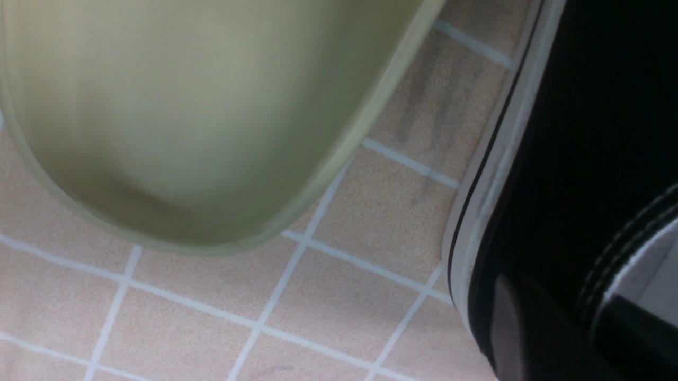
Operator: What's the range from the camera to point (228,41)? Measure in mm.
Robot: 118 millimetres
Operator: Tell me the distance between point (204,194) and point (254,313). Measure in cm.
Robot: 6.0 centimetres
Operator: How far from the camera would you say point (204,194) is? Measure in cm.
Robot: 13.0 centimetres
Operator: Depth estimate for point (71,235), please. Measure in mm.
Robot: 156 millimetres
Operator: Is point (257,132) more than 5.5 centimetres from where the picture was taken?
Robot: yes
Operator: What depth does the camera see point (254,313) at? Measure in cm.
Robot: 17.3 centimetres
